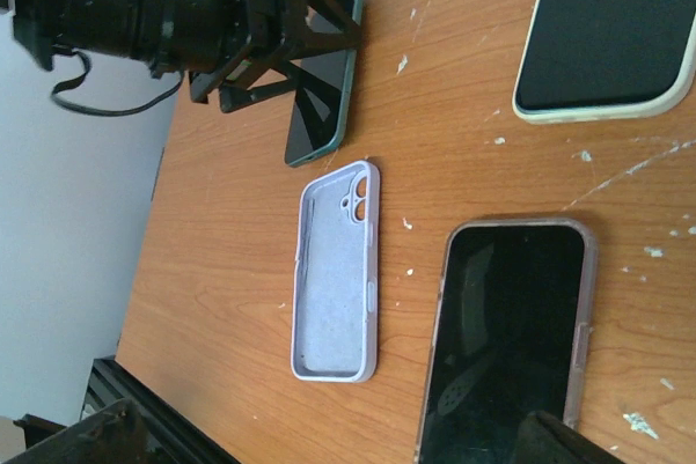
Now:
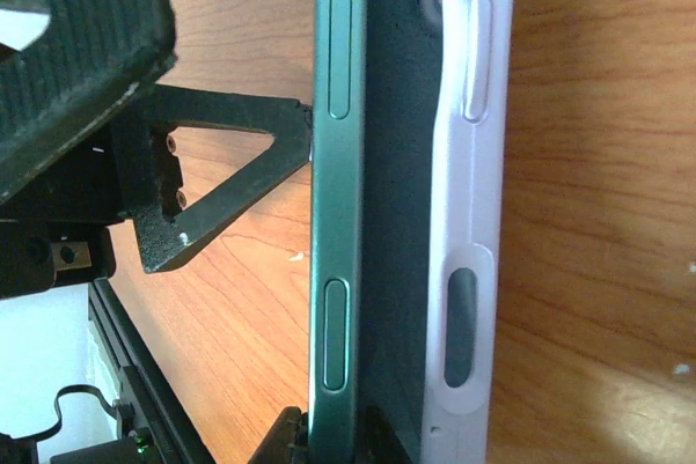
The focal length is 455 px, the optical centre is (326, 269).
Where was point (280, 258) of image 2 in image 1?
[273, 308]
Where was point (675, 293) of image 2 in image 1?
[395, 284]
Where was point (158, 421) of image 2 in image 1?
[168, 443]
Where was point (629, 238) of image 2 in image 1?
[386, 273]
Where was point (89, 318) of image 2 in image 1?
[84, 404]
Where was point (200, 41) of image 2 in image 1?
[233, 212]
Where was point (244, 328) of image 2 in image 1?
[248, 350]
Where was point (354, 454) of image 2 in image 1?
on the gripper
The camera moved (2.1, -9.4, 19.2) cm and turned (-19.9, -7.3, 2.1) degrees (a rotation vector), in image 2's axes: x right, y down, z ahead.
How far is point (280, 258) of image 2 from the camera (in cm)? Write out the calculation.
Same point in image 1: (273, 308)
Lens distortion: small
Without the rotation = (273, 308) rotated by (19.9, 7.3, -2.1) degrees = (330, 148)
Disparity in y = 148 − 258 = -110 px
Pixels from centre = 148 − 269 = -121 px
Depth = (focal length × move down − pixels from centre × move ahead) / disparity = (455 × (-9.4) − (-121) × 19.2) / (-110) = (-4277 − (-2323.2)) / (-110) = -1953.8 / (-110) = 17.8 cm
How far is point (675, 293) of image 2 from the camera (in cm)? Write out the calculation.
Same point in image 1: (395, 284)
Lens distortion: small
Without the rotation = (395, 284) rotated by (19.9, 7.3, -2.1) degrees = (459, 115)
Disparity in x = 459 − 675 = -216 px
Pixels from centre = 459 − 326 = 133 px
Depth = (focal length × move right − pixels from centre × move ahead) / disparity = (455 × 2.1 − 133 × 19.2) / (-216) = (955.5 − 2553.6) / (-216) = -1598.1 / (-216) = 7.4 cm
